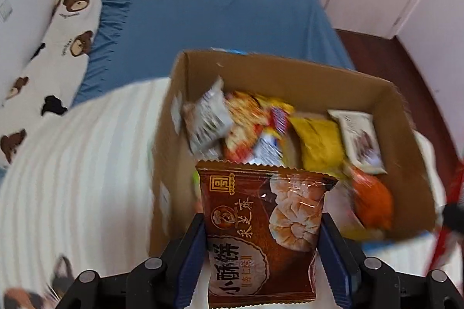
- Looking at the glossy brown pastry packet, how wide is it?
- 5.0 cm
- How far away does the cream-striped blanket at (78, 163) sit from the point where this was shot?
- 27.4 cm
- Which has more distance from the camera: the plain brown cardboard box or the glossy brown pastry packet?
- the plain brown cardboard box
